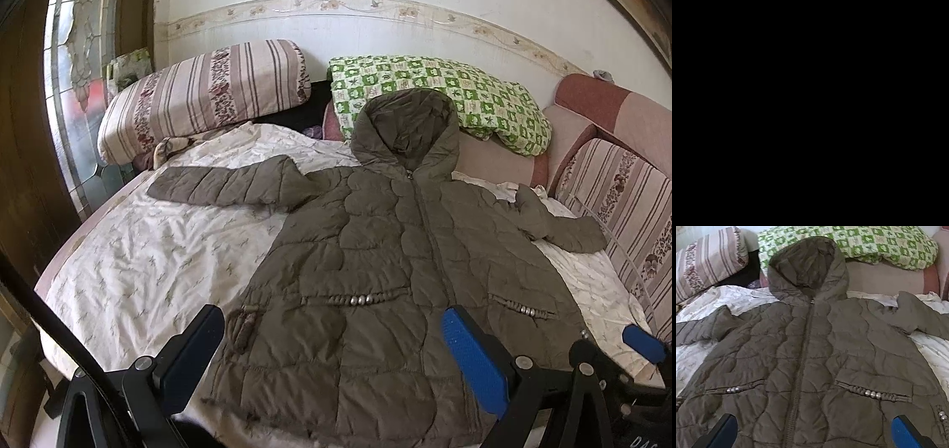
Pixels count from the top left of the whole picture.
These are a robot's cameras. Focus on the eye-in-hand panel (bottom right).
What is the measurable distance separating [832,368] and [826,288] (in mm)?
374

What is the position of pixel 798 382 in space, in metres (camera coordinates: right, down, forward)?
(-0.025, 0.081, 0.325)

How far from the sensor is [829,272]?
2.054 ft

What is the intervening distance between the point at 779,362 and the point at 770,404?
4.39 inches

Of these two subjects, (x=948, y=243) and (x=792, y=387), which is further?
(x=948, y=243)

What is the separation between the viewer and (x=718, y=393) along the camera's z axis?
31.6 cm

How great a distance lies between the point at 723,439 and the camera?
0.083m

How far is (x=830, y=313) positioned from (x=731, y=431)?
1.621 ft

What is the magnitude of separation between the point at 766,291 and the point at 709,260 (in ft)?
1.049

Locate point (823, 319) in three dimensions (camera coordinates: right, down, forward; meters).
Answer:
(0.031, -0.052, 0.533)

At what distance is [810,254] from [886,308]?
0.996 feet

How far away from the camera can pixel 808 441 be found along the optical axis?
0.224 metres

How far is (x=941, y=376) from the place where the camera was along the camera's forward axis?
33.3 cm

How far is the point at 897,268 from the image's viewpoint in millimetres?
675

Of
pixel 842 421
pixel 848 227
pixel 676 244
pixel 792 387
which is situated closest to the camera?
pixel 842 421

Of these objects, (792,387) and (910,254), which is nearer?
(792,387)

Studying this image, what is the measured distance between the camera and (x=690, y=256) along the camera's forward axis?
0.722 meters

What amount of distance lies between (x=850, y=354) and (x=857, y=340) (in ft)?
0.179

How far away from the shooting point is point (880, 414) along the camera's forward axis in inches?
9.90

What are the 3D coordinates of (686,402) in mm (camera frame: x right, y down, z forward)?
(-247, 118, 286)

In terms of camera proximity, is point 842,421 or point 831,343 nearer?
point 842,421

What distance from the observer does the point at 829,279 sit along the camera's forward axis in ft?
2.080

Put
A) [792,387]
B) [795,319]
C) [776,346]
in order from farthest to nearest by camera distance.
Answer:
[795,319], [776,346], [792,387]
